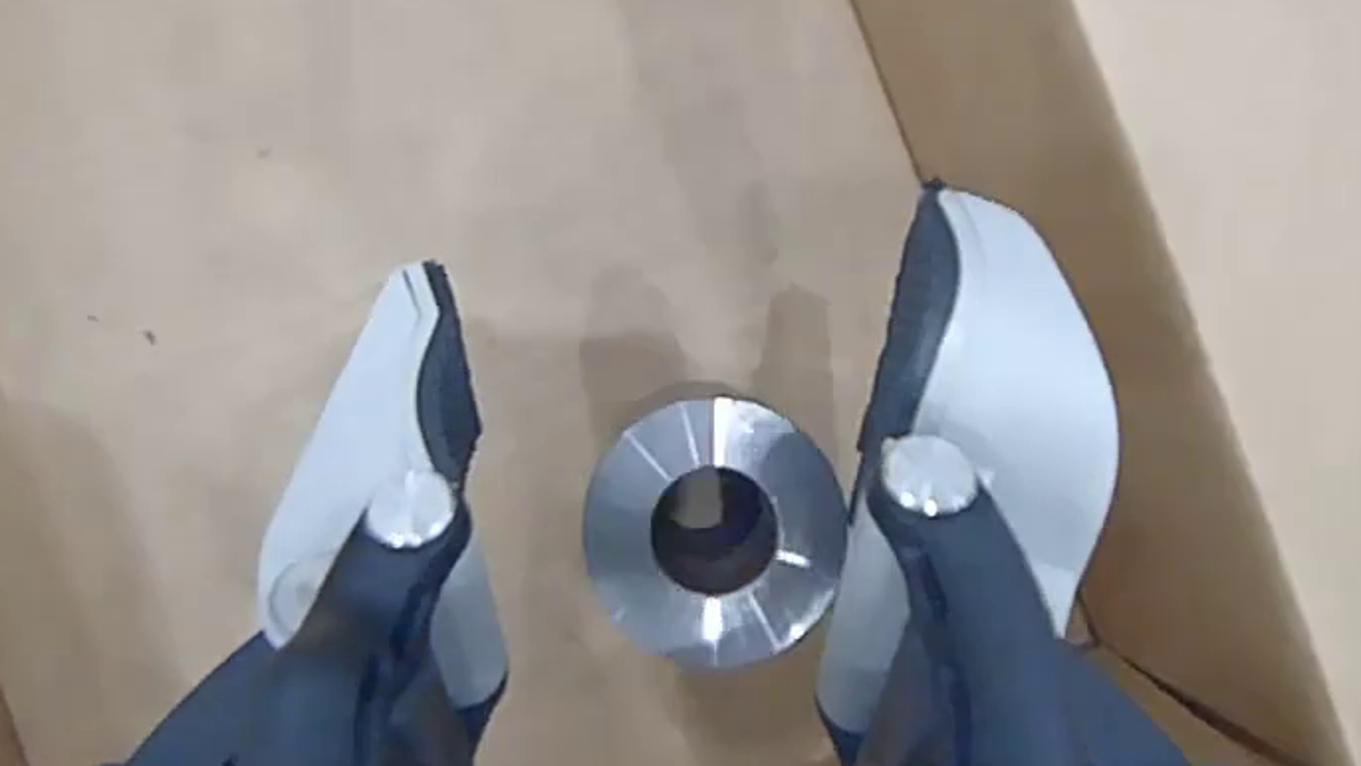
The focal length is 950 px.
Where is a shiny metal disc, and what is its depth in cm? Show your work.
Pixel: (715, 512)
Edge pixels: (715, 395), (715, 669)
Size in the image = 669 - 395 = 274 px
Actual size: about 3.8 cm
Distance = focal length * actual size / size in the image = 950 * 3.8 / 274 = 13.2 cm
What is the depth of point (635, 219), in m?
0.186
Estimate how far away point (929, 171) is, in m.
0.181
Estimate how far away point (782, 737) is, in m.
0.183
